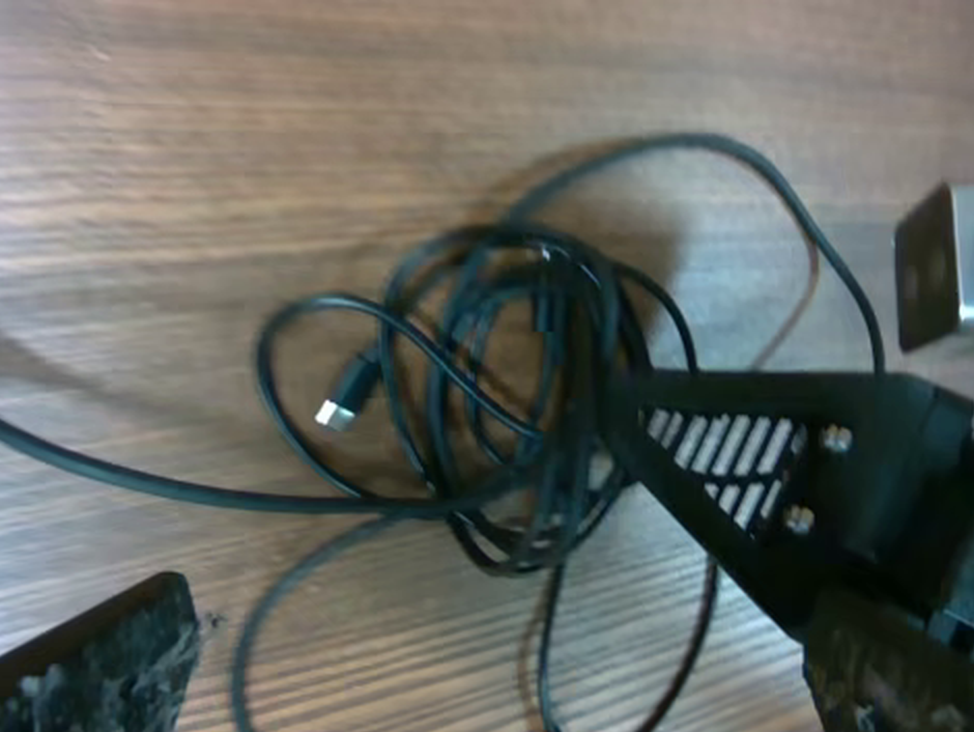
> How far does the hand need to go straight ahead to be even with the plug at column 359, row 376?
4.3 inches
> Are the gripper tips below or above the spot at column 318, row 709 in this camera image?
Above
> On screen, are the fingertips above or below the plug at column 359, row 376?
Below
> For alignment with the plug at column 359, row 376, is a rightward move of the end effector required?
No
